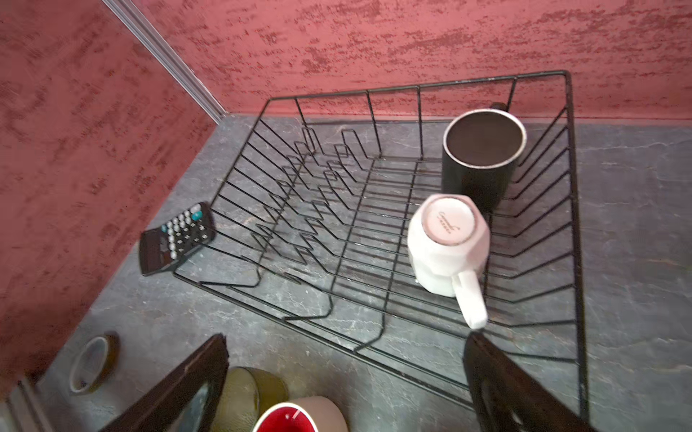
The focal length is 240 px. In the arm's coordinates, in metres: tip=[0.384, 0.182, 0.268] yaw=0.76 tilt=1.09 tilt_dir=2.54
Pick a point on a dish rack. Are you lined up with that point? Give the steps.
Dish rack: at (318, 209)
Going straight down, the gripper lands at: (415, 369)
Gap right in the image: about -0.135 m
Gap up in the image: about 0.240 m
Image right, in the arm's axes = (cos(yaw), sin(yaw)) = (cos(0.76), sin(0.76)) = (0.725, 0.689)
Image up, in the arm's axes = (-sin(yaw), cos(yaw)) = (-0.689, 0.725)
Move = gap right * image right + gap up * image up = -0.135 * (0.725, 0.689) + 0.240 * (-0.689, 0.725) = (-0.263, 0.081) m
Target = tip + move = (0.384, 0.182) + (-0.263, 0.081) = (0.121, 0.263) m
Distance to move = sqrt((-0.263)^2 + 0.081^2) = 0.275 m
Lined up (within 0.02 m)? 0.275 >= 0.02, so no
